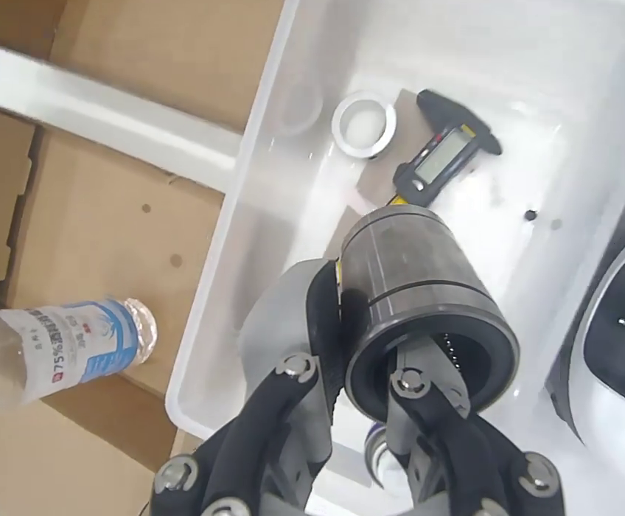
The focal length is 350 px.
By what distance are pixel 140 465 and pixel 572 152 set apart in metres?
0.40

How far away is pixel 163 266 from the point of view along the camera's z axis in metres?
0.34

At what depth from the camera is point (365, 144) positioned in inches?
11.13

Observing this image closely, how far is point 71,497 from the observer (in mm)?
339

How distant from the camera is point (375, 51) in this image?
0.28 metres

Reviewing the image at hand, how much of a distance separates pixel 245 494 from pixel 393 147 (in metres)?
0.26

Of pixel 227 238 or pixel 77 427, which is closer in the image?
pixel 227 238

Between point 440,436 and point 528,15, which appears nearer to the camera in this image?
point 440,436

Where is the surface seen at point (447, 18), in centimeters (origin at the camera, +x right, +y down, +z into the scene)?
(8.3, -14.9, 21.7)

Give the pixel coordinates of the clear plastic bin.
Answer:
(273, 69)

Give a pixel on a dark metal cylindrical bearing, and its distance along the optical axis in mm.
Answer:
(416, 291), 108 mm

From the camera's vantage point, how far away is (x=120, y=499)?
0.30 metres

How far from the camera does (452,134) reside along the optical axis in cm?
24.8

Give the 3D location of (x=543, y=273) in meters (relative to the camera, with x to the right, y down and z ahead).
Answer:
(0.166, 0.010, 0.236)

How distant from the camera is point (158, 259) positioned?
1.138ft

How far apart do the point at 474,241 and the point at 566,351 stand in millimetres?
626

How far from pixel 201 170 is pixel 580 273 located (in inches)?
11.90

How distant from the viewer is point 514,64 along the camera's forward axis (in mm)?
235

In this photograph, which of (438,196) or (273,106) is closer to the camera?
(273,106)

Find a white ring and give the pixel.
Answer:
[365, 124]

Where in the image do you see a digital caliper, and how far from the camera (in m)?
[446,151], 0.248 m
